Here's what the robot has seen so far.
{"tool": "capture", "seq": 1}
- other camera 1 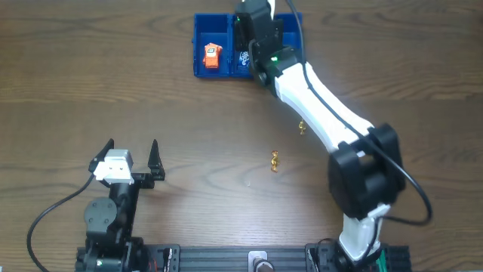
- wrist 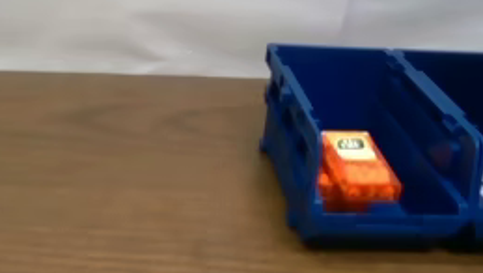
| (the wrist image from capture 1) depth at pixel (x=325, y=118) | 51.3 centimetres |
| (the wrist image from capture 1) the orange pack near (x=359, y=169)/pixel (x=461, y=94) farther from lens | pixel (x=461, y=94) |
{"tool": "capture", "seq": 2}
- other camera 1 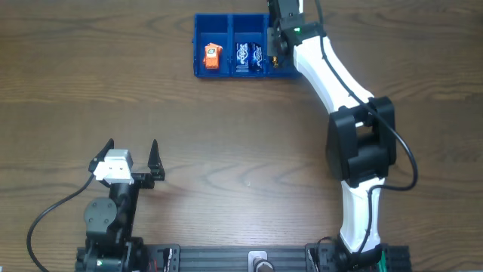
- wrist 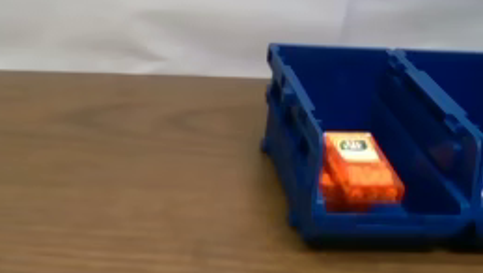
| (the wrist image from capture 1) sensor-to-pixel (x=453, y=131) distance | 39.5 centimetres |
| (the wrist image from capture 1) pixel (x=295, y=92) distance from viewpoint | 39.8 centimetres |
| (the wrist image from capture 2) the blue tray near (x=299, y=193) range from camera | 39.4 centimetres |
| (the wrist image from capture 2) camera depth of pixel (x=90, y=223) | 38.4 centimetres |
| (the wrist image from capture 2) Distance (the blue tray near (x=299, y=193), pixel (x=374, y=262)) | 6.2 centimetres |
